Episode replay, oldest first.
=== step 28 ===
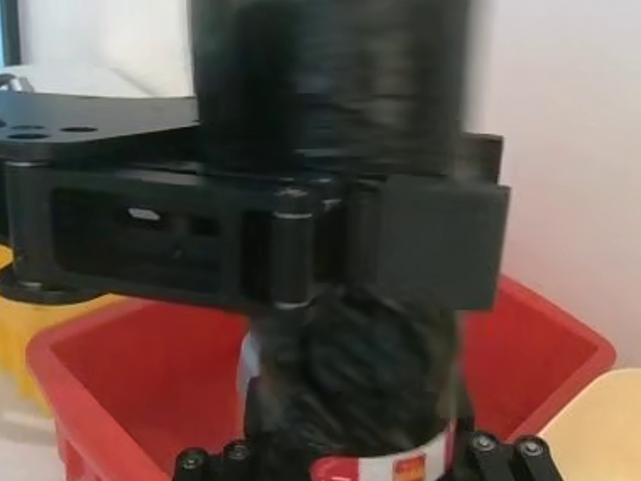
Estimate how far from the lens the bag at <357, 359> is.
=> 118 millimeters
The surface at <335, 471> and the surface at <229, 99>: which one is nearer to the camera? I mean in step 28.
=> The surface at <229, 99>
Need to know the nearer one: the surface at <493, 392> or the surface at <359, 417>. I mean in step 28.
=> The surface at <359, 417>
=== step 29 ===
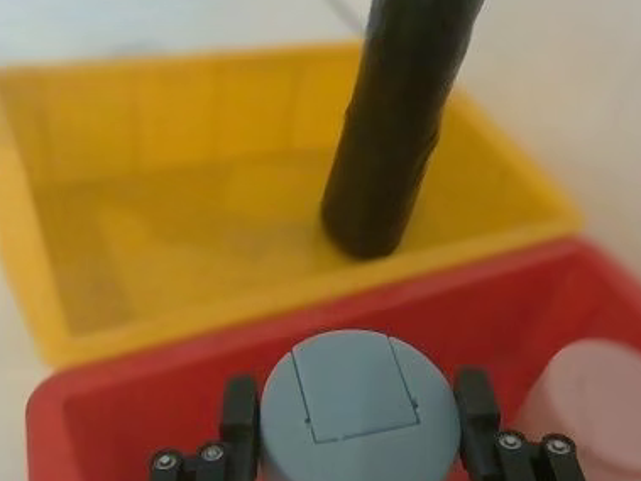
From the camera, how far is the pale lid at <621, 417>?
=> 208 millimeters
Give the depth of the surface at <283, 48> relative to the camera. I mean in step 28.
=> 99 millimeters
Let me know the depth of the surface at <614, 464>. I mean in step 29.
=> 199 millimeters
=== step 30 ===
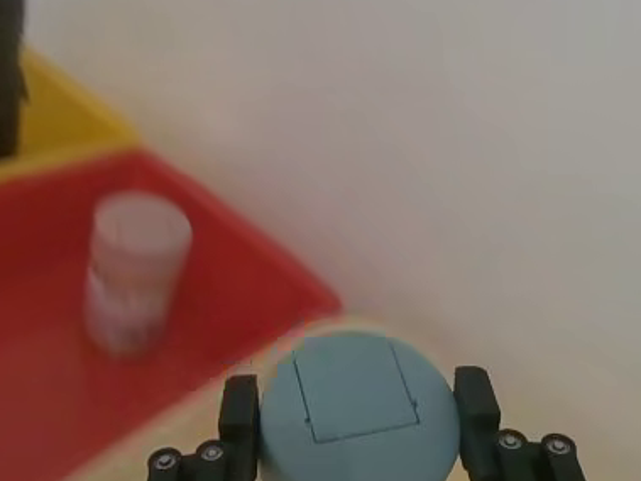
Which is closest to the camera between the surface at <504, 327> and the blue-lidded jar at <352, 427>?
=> The blue-lidded jar at <352, 427>
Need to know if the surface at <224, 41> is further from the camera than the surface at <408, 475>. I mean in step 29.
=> Yes
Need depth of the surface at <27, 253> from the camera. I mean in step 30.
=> 394 millimeters
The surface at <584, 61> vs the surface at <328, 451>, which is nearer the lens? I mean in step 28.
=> The surface at <328, 451>
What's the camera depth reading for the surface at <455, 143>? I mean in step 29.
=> 362 millimeters
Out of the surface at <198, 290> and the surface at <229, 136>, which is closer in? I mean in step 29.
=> The surface at <198, 290>
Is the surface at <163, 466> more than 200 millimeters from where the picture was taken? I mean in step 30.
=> No
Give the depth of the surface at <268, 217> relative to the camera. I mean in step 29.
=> 373 millimeters
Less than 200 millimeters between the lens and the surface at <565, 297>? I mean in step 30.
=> No
